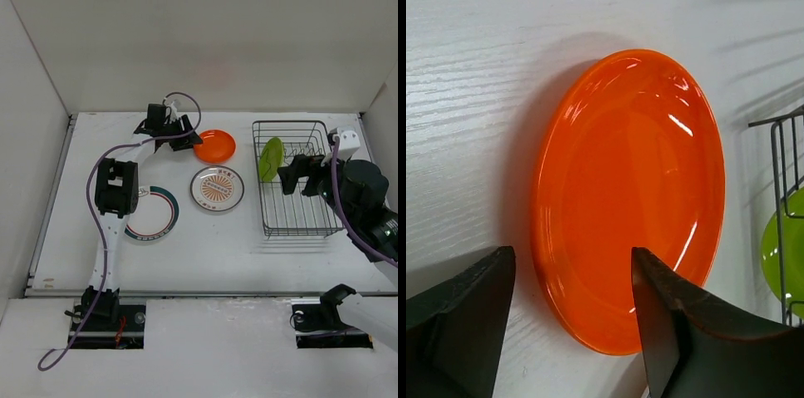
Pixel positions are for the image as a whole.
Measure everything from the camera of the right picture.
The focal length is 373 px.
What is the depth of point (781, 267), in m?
0.313
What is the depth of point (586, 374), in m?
0.192
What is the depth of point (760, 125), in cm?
29.5
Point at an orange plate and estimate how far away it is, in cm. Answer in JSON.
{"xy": [627, 199], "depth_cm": 19.5}
